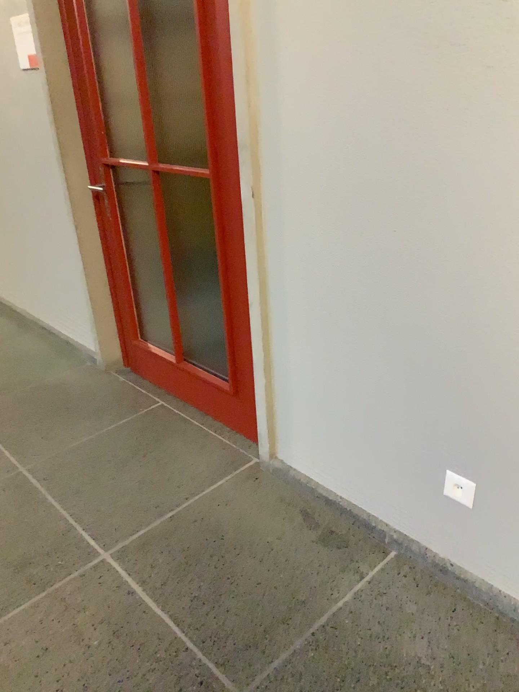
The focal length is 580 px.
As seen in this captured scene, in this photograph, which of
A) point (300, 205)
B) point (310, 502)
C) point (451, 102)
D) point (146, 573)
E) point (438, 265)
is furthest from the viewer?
point (310, 502)

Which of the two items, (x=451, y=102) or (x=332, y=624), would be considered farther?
(x=332, y=624)

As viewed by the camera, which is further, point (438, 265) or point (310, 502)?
point (310, 502)

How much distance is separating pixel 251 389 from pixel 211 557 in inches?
25.7

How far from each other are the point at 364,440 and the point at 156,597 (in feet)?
2.61

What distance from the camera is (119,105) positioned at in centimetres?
246

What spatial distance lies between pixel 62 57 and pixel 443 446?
218 centimetres

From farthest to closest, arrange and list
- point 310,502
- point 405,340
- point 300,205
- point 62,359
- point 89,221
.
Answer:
point 62,359, point 89,221, point 310,502, point 300,205, point 405,340

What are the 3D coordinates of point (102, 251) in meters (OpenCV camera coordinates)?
(-0.77, -0.43, 2.83)

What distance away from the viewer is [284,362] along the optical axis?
6.55 ft

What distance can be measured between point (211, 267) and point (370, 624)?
2.35 metres

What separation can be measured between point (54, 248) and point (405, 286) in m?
2.27

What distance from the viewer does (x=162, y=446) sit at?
2.46 m

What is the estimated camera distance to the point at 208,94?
1.87 meters

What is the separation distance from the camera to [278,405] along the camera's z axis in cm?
209

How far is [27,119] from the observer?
9.68ft

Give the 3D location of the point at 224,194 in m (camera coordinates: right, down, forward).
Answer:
(-0.12, -0.50, 2.01)

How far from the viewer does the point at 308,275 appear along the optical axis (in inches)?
69.7

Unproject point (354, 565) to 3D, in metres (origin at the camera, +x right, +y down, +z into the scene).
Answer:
(0.30, 0.71, 1.81)

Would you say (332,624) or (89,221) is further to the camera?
(89,221)

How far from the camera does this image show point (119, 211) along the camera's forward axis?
2793mm

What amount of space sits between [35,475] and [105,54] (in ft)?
5.69

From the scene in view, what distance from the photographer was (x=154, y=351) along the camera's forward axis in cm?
285
